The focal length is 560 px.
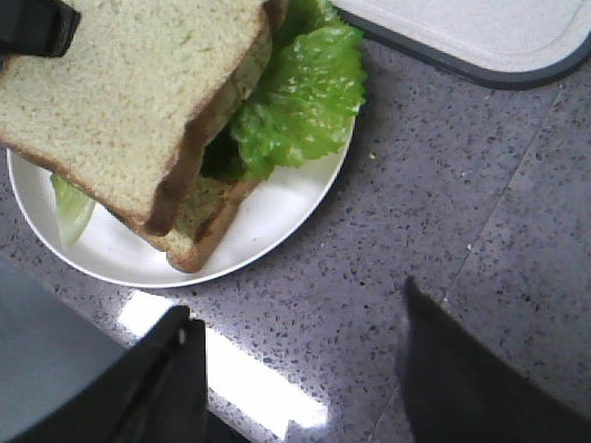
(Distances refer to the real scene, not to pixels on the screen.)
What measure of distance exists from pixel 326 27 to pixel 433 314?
179 mm

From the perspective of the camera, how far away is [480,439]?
0.241ft

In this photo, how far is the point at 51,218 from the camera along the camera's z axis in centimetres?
28.4

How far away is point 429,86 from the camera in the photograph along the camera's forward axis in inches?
11.08

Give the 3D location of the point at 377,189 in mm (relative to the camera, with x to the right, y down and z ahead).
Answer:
(40, -16, 271)

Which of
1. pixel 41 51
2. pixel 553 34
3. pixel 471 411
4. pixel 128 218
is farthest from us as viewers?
pixel 553 34

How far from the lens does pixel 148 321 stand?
0.896 feet

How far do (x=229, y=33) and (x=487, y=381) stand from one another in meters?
0.186

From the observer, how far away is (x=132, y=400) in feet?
0.260

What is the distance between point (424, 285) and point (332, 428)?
74 millimetres

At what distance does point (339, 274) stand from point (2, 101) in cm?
17.0

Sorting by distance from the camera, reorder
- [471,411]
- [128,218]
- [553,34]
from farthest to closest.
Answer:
[553,34], [128,218], [471,411]

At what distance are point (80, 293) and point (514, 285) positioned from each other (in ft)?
0.681

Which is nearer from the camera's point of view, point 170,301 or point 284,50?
point 284,50

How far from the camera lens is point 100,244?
0.927 feet

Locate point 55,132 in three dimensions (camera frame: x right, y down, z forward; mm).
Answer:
(-101, -37, 233)

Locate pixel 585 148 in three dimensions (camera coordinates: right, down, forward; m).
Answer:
(0.134, -0.034, 0.260)

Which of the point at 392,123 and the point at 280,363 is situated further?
the point at 392,123

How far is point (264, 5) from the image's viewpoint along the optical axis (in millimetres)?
231

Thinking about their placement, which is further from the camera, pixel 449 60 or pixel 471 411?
pixel 449 60

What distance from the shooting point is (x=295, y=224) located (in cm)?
25.1

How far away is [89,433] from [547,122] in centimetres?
25.4

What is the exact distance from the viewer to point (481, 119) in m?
0.272
